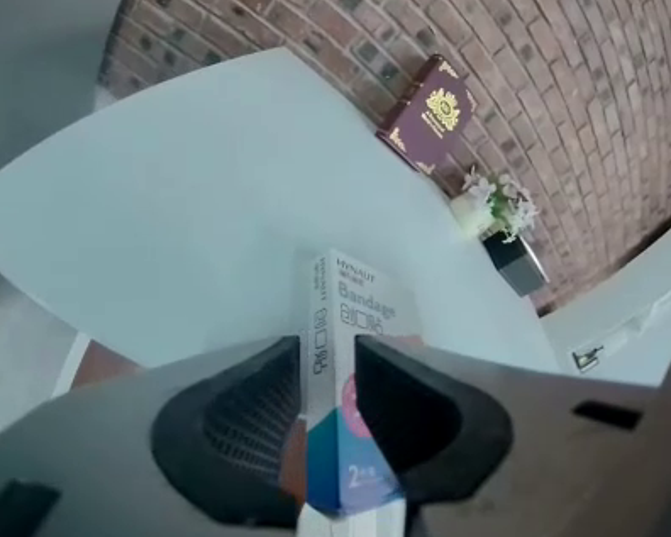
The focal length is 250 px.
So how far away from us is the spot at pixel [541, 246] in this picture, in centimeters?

88.5 centimeters.

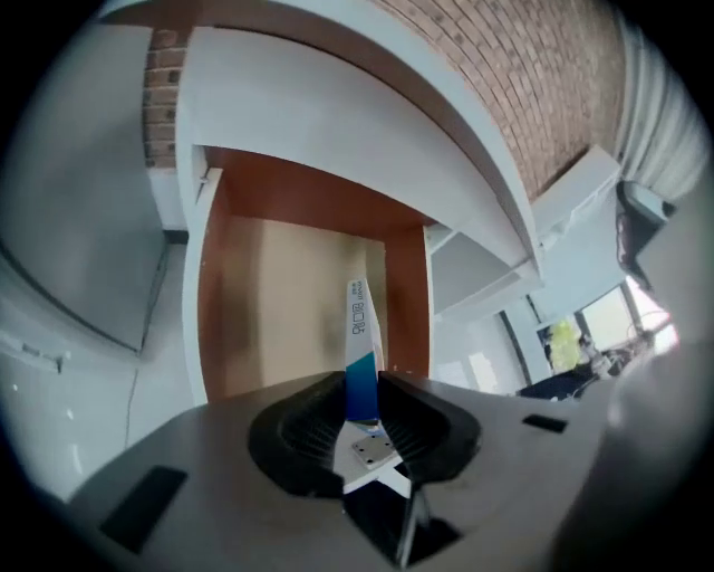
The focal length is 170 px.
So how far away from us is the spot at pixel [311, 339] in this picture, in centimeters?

22.8 centimeters.

